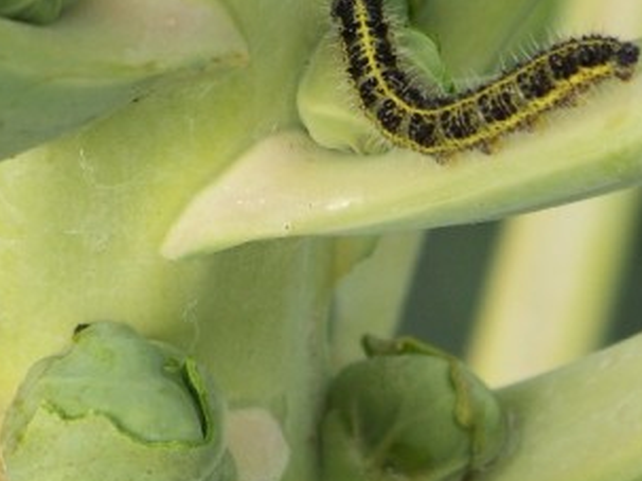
Q: How far off is the caterpillar @ (475,102) from whoever took this picture? Measure in cm.
A: about 37.9 centimeters
Q: Camera-to-point at (280,325) range? Measure in cm.
A: about 39.7 centimeters
Q: the depth at the point at (462,469)? Measure in cm.
A: about 39.9 centimeters
